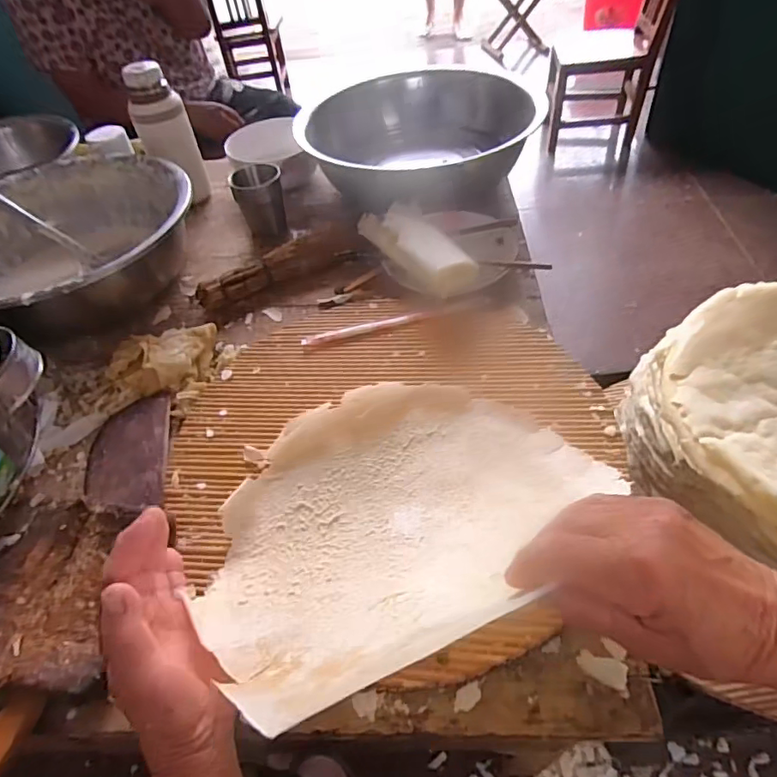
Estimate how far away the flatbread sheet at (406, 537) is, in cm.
40.5
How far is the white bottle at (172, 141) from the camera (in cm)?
84.2
